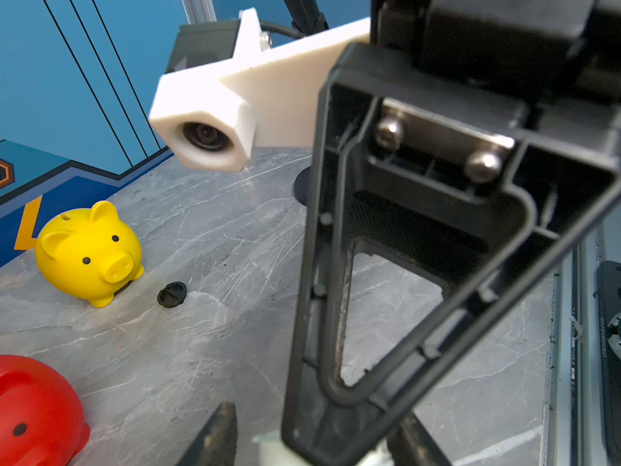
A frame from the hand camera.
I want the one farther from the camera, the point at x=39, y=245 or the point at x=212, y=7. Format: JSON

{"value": "point at x=212, y=7"}

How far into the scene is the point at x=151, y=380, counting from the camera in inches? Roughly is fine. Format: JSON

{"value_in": 13}

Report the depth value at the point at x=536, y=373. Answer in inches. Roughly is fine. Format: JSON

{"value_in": 11}

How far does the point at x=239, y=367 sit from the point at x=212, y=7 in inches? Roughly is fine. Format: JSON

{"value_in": 27}

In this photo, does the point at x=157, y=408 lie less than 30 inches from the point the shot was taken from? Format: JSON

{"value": true}

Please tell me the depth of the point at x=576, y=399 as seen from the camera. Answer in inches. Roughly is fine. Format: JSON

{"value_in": 10}

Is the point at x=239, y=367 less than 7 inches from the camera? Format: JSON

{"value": false}

